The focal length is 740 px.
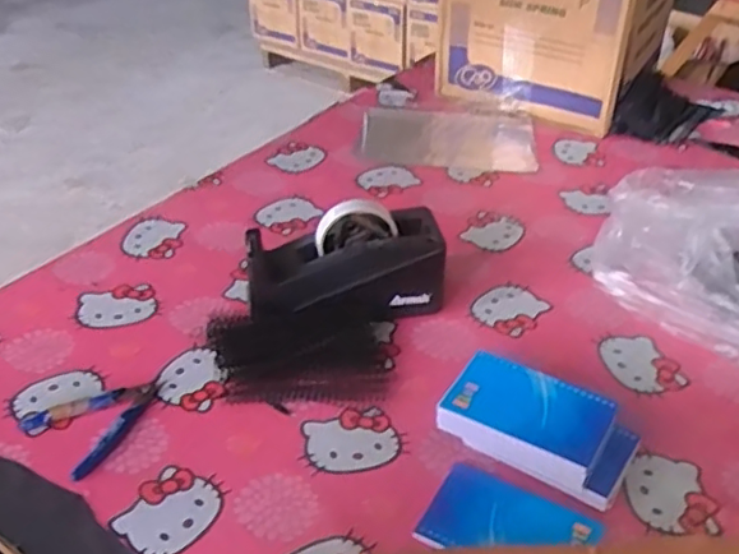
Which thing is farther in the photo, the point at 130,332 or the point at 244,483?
the point at 130,332

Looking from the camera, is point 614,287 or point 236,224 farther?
point 236,224

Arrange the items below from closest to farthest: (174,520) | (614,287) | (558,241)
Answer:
(174,520), (614,287), (558,241)

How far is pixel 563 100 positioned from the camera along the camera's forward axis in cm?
117.8

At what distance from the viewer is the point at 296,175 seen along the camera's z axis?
107.2 centimetres

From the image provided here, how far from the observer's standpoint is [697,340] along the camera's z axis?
0.754 m

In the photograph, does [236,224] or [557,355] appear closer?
[557,355]

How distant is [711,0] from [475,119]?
1437 millimetres

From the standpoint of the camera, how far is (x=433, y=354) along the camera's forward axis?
2.489 ft

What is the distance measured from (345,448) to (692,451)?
12.27 inches

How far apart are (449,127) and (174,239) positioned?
0.531 metres

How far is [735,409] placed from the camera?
692mm

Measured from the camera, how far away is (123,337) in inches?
30.71

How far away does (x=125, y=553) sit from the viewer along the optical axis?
22.56 inches

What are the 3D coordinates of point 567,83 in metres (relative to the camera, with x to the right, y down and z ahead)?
(0.307, -0.298, 1.160)

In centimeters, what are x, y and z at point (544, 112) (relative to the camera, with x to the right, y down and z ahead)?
(28.1, -26.2, 119.9)

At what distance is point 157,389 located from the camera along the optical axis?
71.1 cm

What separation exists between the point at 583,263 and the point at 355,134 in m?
0.479

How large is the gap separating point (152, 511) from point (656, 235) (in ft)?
1.915

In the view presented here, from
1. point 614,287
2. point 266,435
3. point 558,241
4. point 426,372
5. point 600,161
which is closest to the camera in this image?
point 266,435

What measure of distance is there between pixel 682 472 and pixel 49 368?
0.607m

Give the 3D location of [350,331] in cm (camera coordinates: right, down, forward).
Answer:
(-1.9, 5.6, 75.1)

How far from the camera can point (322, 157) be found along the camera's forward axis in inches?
44.21
